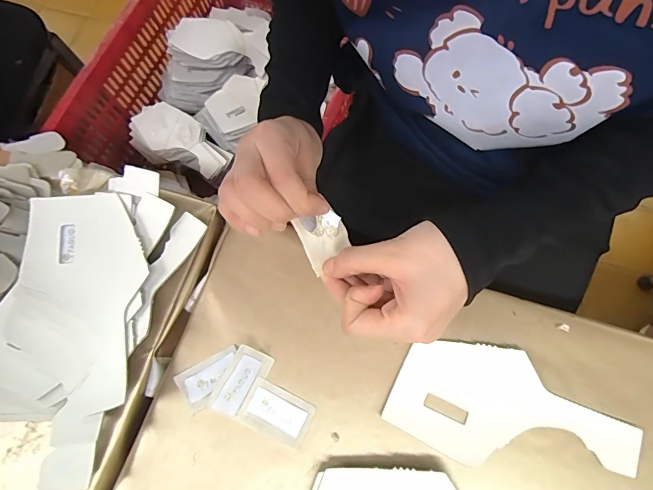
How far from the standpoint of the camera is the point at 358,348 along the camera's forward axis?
0.332 metres

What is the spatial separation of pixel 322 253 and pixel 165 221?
0.530 ft

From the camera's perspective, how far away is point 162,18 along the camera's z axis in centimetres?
76.0

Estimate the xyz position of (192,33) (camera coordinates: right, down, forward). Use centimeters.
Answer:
(-24.3, -38.5, 73.8)

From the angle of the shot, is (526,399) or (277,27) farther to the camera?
(277,27)

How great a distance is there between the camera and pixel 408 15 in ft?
0.917

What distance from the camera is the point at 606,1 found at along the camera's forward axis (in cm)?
19.2

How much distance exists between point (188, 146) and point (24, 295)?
465 millimetres

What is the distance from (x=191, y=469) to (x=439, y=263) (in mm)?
250

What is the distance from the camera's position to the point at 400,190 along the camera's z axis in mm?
422

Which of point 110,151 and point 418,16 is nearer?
point 418,16

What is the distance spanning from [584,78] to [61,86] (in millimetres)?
994

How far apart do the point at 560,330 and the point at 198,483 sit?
0.311 metres

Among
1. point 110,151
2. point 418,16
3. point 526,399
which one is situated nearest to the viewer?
point 418,16

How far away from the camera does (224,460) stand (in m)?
0.313

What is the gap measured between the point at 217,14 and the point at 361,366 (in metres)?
0.765

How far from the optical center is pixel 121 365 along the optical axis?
31.3 cm

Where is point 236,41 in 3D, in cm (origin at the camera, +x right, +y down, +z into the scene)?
(-16.5, -37.9, 74.9)

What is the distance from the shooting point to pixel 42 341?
0.321 metres

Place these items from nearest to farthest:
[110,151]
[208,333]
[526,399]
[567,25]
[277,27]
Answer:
[567,25] < [526,399] < [208,333] < [277,27] < [110,151]

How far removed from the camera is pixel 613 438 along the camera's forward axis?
0.947 feet

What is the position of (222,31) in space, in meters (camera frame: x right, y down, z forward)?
(-0.192, -0.397, 0.751)
